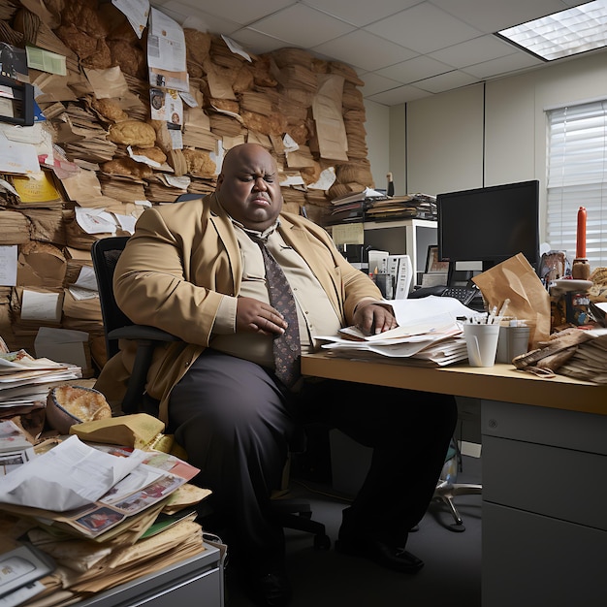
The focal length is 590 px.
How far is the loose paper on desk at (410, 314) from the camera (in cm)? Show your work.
Edges: (341, 329), (481, 314)
Physical span ≈ 35.6 cm
Span in the image = √((481 - 341)² + (329 - 314)²) = 141 px
Distance = focal length · physical span / span in the image = 590 · 35.6 / 141 = 149.0 cm
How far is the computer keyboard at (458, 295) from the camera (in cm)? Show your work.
Edges: (446, 287), (474, 298)
Physical span ≈ 12.4 cm
Span in the image = √((474 - 446)² + (298 - 287)²) = 30 px
Distance = focal length · physical span / span in the image = 590 · 12.4 / 30 = 243.9 cm
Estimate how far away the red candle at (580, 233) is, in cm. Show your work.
Edges: (581, 206), (581, 259)
Physical span ≈ 13.3 cm
Span in the image = 259 - 206 = 53 px
Distance = focal length · physical span / span in the image = 590 · 13.3 / 53 = 148.1 cm
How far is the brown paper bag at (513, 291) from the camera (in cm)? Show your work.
Edges: (498, 263), (544, 341)
Physical span ≈ 20.0 cm
Span in the image = √((544 - 498)² + (341 - 263)²) = 91 px
Distance = focal length · physical span / span in the image = 590 · 20.0 / 91 = 129.7 cm
